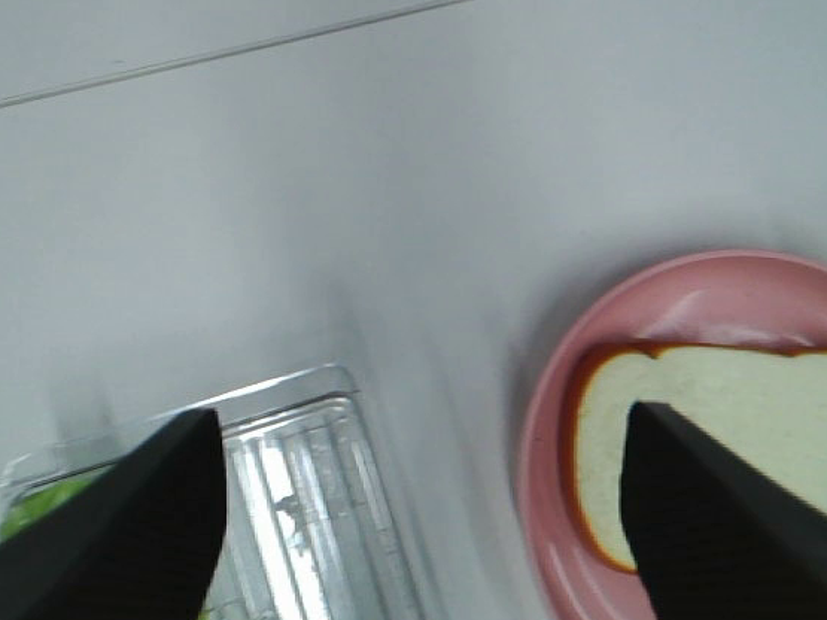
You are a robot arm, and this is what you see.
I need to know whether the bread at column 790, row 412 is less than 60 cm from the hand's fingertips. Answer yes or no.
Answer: yes
